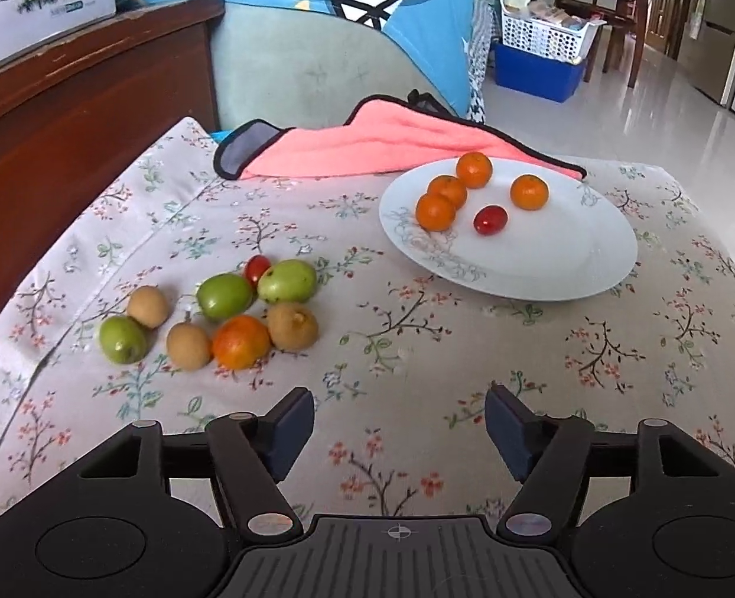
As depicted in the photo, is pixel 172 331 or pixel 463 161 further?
pixel 463 161

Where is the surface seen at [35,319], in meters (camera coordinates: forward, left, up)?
(0.252, 0.241, -0.016)

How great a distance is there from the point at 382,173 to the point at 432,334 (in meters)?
0.215

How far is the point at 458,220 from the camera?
1.114 feet

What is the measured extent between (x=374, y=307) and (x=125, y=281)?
0.634ft

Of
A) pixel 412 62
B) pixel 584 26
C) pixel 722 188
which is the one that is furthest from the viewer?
pixel 584 26

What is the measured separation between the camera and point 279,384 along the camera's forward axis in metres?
0.235

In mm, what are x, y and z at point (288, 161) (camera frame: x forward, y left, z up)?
(401, 77, 129)

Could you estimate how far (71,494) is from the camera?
6.1cm

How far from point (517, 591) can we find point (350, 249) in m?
0.286

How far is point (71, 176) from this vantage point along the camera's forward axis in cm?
30.3

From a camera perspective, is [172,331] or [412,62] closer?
[172,331]

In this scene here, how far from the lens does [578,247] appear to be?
31.3 centimetres

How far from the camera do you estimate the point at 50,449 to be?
197 mm

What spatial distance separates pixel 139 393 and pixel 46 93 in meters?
0.242

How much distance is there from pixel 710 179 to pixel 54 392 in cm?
180.8

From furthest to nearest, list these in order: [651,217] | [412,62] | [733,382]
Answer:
[412,62] > [651,217] > [733,382]

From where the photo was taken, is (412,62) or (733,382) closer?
(733,382)

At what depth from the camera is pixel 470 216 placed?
346 millimetres

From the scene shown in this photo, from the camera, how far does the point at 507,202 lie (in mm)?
362

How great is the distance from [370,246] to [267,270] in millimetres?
87

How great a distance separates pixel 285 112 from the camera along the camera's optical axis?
1.701ft

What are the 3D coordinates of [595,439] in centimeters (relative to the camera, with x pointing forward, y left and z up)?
(8.7, -5.1, -3.2)
